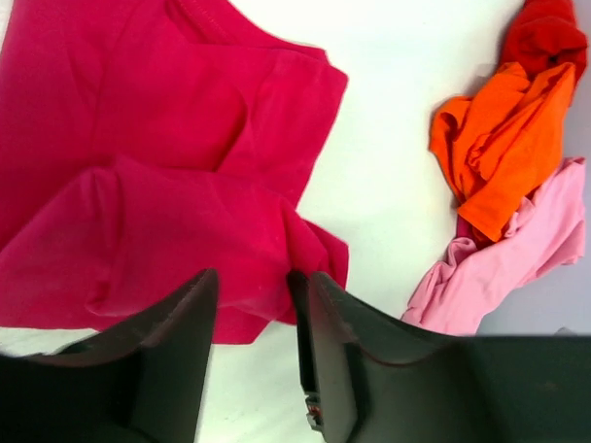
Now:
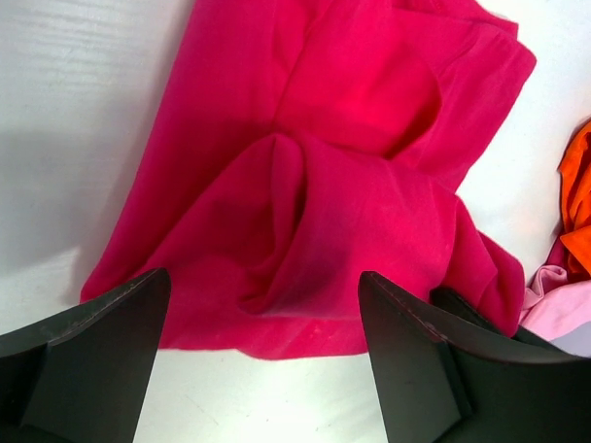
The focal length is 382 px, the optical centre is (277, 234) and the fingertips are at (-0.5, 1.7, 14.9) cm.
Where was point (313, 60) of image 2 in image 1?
[117, 89]
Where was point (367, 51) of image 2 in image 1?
[172, 78]
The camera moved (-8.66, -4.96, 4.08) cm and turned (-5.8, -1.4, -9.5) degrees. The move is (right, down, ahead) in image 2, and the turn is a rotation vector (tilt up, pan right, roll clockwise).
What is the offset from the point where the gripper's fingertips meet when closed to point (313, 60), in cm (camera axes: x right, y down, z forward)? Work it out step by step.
Same point in image 1: (117, 89)
Lens distortion: small
Without the rotation = (117, 89) rotated by (5.8, 1.4, 9.5) degrees = (151, 19)
Parallax in x = 151 - 313 = -162 px
Pixels from centre = 151 - 277 = -126 px
Depth = (focal length * move right - pixels from centre * move ahead) / parallax = (382 * (-8.66) - (-126) * 4.08) / (-162) = (-3308.12 - (-514.08)) / (-162) = -2794.04 / (-162) = 17.2 cm
Right of the camera = (x - centre x) * depth / focal length = (313 - 277) * 17.2 / 382 = 1.6 cm
Down from the camera = (y - centre y) * depth / focal length = (60 - 234) * 17.2 / 382 = -7.8 cm
From the fingertips = (right, down, depth) - fingertips = (1.6, -7.8, 17.2) - (-0.5, 1.7, 14.9) = (2.1, -9.5, 2.3) cm
Between the fingers? no
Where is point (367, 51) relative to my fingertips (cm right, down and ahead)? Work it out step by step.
Same point in image 1: (172, 78)
Lens distortion: small
Without the rotation = (172, 78) rotated by (5.8, 1.4, 9.5) degrees = (209, 17)
Parallax in x = 209 - 367 = -158 px
Pixels from centre = 209 - 277 = -68 px
Depth = (focal length * move right - pixels from centre * move ahead) / parallax = (382 * (-8.66) - (-68) * 4.08) / (-158) = (-3308.12 - (-277.44)) / (-158) = -3030.68 / (-158) = 19.2 cm
Right of the camera ~ 4.6 cm
Down from the camera ~ -9.4 cm
From the fingertips = (right, down, depth) - fingertips = (4.6, -9.4, 19.2) - (-0.5, 1.7, 14.9) = (5.1, -11.1, 4.3) cm
Between the fingers? no
